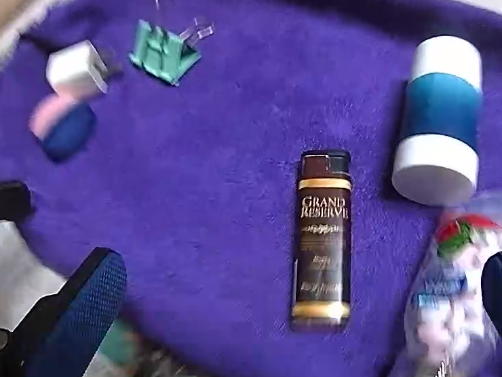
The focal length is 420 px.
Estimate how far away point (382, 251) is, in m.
0.171
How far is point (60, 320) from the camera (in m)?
0.070
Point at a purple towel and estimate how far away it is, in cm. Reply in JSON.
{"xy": [227, 145], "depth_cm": 20.9}
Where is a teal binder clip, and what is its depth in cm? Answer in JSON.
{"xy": [159, 52], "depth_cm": 23.8}
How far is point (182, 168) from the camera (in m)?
0.204
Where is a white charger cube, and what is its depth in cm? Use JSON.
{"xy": [75, 70], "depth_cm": 22.1}
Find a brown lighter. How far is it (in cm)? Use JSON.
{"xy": [323, 247], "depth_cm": 16.5}
